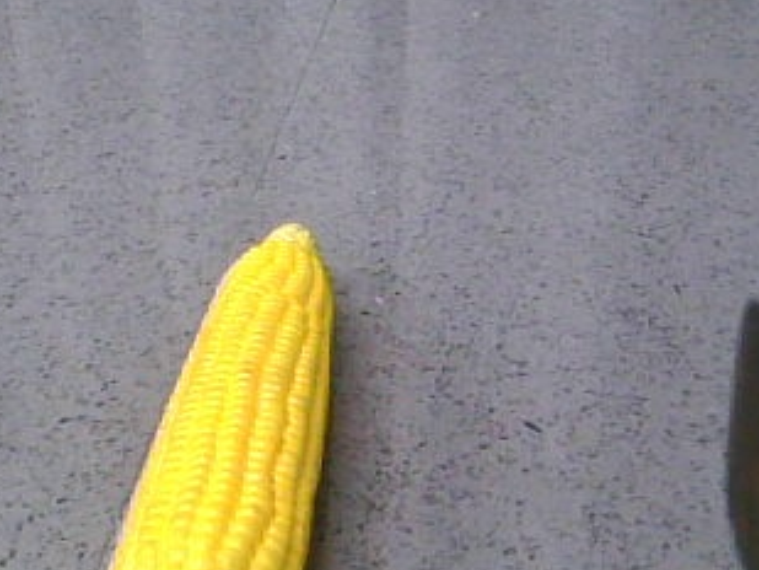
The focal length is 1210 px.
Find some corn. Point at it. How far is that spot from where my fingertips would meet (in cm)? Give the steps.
Where the fingertips would meet: pixel (359, 441), depth: about 11.7 cm
Corn: pixel (214, 541), depth: about 30.8 cm
Ahead = object depth - fingertip depth = 30.8 - 11.7 = 19.1 cm
Right of the fingertips: about -3.2 cm
Down from the fingertips: about 7.8 cm
Distance = sqrt(ahead^2 + right^2 + down^2) = sqrt(19.1^2 + (-3.2)^2 + 7.8^2) = 20.9 cm
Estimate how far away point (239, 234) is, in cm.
49.9
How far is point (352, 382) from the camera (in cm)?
42.3
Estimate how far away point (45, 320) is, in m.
0.45
